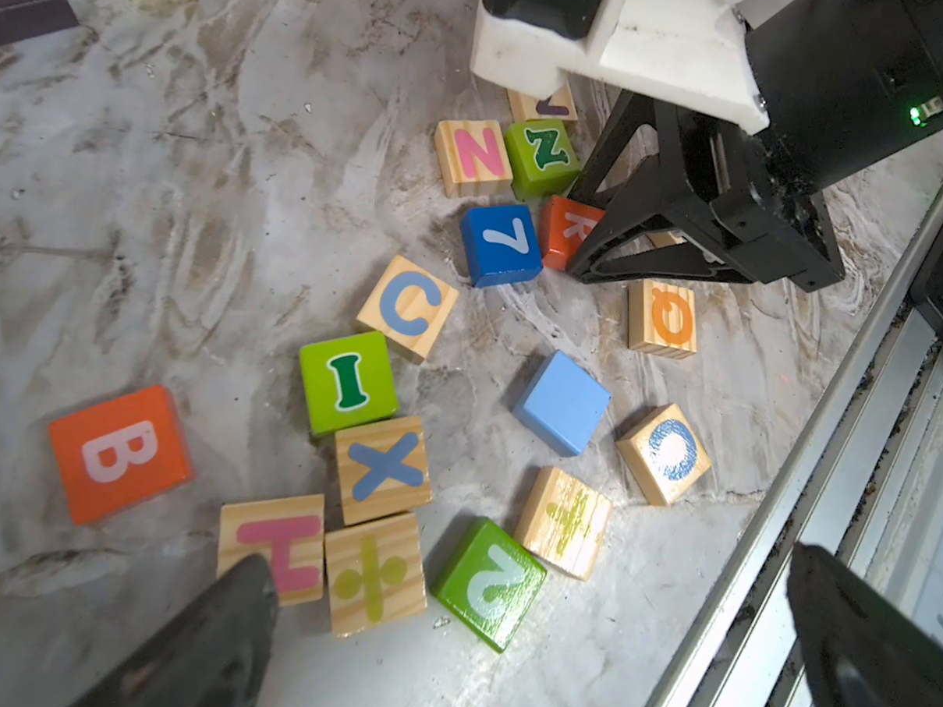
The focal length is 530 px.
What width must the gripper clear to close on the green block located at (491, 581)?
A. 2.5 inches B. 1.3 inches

B

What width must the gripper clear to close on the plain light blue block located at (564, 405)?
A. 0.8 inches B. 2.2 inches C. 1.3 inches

C

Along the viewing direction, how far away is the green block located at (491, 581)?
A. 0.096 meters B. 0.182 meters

B

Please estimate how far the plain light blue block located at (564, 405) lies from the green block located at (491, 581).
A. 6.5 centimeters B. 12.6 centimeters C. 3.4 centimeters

A

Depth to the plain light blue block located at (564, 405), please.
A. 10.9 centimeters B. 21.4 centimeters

B

